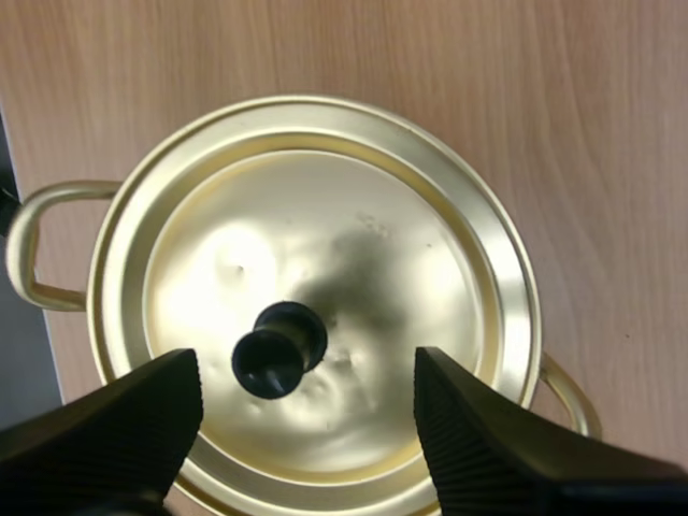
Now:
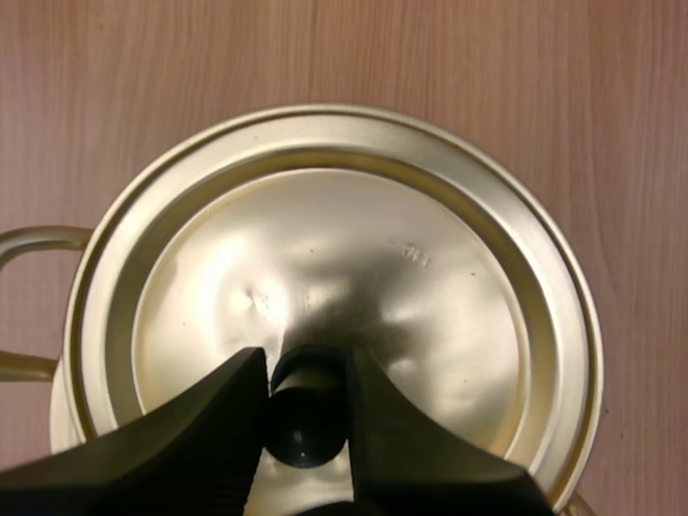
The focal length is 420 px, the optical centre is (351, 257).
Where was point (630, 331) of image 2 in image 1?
[626, 228]
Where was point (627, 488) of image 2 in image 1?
[638, 386]
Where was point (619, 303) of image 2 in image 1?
[611, 201]
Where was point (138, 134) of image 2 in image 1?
[133, 114]
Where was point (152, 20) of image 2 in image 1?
[124, 7]
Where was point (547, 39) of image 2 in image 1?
out of view
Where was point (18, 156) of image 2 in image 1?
[47, 151]
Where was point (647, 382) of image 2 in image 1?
[651, 278]
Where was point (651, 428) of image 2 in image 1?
[660, 324]
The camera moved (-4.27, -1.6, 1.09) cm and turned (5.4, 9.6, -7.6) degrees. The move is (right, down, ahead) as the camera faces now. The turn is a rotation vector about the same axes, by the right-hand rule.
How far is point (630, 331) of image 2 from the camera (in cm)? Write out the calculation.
Match in image 1: (626, 228)
Lens distortion: small
Without the rotation = (626, 228) rotated by (-5.4, -9.6, 7.6) degrees = (534, 297)
Shift in x = 534 - 630 = -96 px
Pixels from centre = 534 - 351 = 183 px
Depth = (focal length * move right - pixels from centre * move ahead) / shift = (420 * (-4.27) - 183 * 1.09) / (-96) = (-1793.4 - 199.47) / (-96) = -1992.87 / (-96) = 20.8 cm
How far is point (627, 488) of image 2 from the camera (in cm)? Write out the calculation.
Match in image 1: (638, 386)
Lens distortion: small
Without the rotation = (638, 386) rotated by (-5.4, -9.6, 7.6) degrees = (533, 448)
Shift in x = 533 - 627 = -94 px
Pixels from centre = 533 - 351 = 182 px
Depth = (focal length * move right - pixels from centre * move ahead) / shift = (420 * (-4.27) - 182 * 1.09) / (-94) = (-1793.4 - 198.38) / (-94) = -1991.78 / (-94) = 21.2 cm
